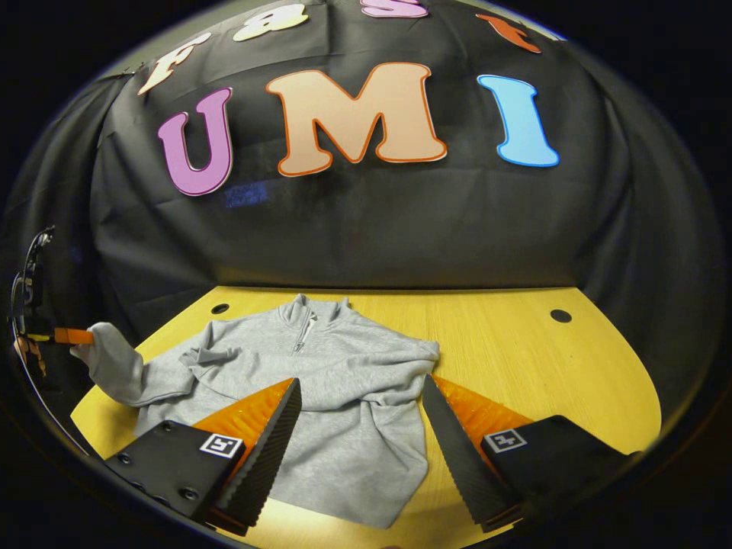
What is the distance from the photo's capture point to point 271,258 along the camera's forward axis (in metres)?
0.642

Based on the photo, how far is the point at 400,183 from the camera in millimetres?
515

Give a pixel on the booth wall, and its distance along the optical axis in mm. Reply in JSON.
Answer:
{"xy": [361, 235], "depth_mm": 582}

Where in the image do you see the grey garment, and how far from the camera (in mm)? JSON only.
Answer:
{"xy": [338, 396], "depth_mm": 268}

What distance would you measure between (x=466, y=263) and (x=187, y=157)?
819mm

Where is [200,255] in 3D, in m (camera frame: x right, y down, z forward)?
(-0.529, -0.074, 0.651)

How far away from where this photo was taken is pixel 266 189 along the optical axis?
0.547 metres

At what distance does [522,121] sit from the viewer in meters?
0.397

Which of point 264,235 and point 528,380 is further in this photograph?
point 264,235

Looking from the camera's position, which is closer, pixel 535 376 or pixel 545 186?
pixel 535 376

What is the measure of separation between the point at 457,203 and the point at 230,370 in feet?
1.912

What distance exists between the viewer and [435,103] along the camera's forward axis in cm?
41.8

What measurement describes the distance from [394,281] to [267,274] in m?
0.361

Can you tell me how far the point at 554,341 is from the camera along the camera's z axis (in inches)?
13.59

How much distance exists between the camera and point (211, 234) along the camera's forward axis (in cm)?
61.0

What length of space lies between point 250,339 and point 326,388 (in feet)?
0.731

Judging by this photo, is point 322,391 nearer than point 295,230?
Yes

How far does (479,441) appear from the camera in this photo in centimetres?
6.8

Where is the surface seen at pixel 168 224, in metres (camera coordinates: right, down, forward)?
(-0.619, -0.185, 0.570)
